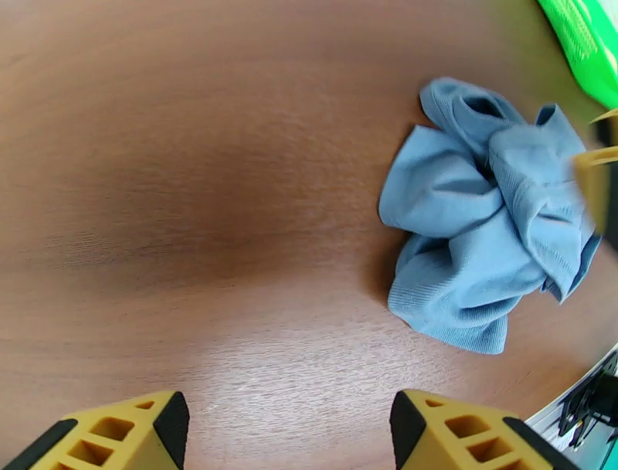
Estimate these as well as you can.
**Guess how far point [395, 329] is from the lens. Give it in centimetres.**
Estimated at 21.9 centimetres.

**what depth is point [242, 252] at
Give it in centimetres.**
The depth is 20.5 centimetres.

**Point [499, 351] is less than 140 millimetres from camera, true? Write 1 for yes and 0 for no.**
0

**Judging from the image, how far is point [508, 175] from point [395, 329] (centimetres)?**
Approximately 13.3 centimetres.

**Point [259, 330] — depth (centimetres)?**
The camera is 20.5 centimetres from point [259, 330].

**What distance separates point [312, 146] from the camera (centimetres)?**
Point [312, 146] sits about 21.3 centimetres away.

